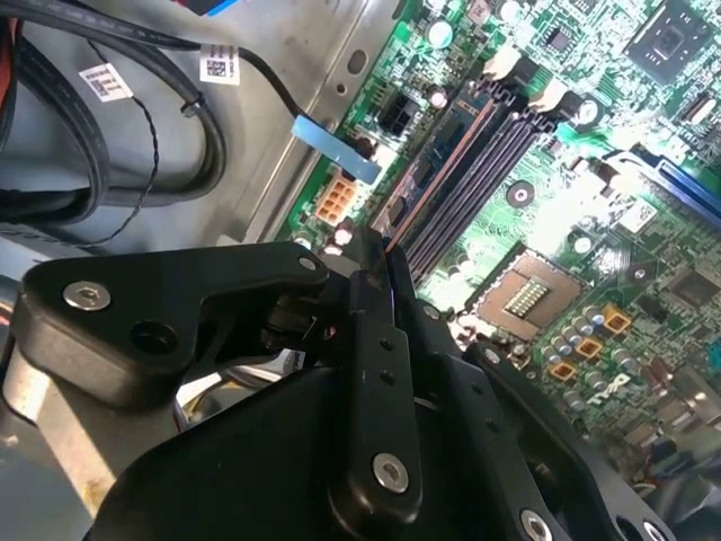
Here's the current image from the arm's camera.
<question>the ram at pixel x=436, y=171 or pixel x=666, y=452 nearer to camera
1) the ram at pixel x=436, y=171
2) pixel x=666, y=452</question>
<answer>1</answer>
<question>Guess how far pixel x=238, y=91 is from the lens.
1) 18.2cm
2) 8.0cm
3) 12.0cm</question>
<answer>1</answer>
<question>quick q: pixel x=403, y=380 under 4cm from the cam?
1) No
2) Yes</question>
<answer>1</answer>
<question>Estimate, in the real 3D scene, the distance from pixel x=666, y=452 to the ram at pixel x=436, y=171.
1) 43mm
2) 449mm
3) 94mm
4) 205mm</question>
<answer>4</answer>
